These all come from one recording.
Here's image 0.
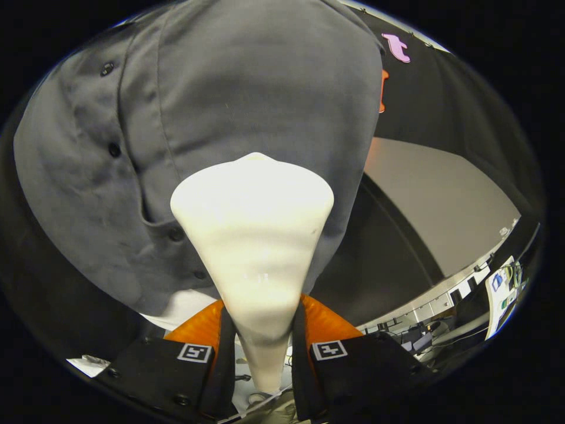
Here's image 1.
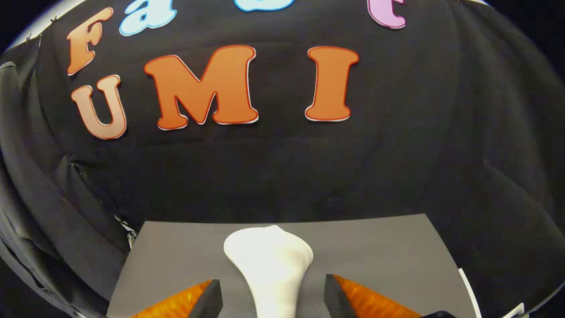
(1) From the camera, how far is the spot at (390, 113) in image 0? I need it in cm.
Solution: 76.1 centimetres
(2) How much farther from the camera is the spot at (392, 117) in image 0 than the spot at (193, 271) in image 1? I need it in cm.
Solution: 49.1 centimetres
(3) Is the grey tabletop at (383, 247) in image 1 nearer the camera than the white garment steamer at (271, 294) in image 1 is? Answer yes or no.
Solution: no
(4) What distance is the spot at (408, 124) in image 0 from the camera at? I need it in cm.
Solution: 80.3 centimetres
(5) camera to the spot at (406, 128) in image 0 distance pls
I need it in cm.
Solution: 82.4 centimetres
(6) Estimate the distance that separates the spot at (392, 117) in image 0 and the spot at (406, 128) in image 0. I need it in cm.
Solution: 13.1 centimetres
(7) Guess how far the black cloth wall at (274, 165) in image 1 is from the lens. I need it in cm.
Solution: 92.7 centimetres
